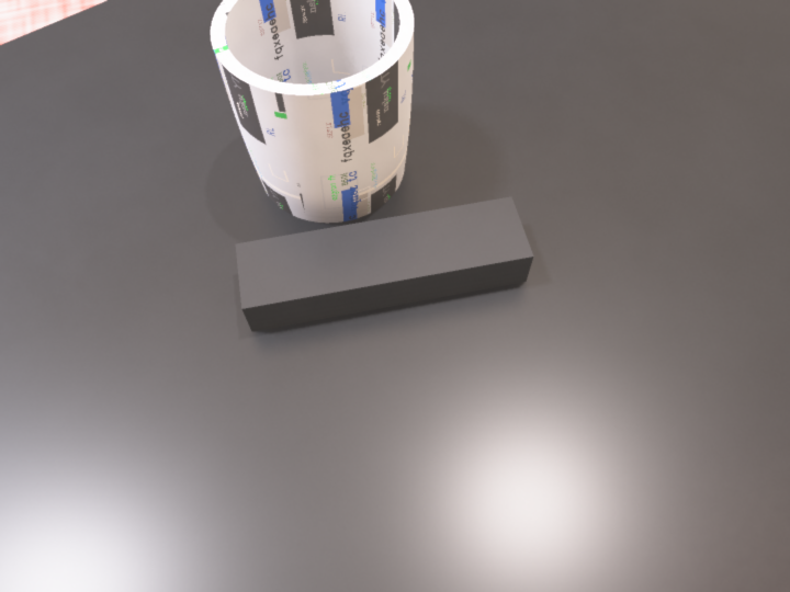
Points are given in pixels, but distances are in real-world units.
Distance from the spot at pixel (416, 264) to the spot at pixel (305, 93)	0.074 m
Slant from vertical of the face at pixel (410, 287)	0 degrees
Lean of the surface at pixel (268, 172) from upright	4 degrees
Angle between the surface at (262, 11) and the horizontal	89 degrees
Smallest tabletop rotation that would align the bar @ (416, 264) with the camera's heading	80 degrees
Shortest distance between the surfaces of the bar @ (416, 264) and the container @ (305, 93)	0.014 m
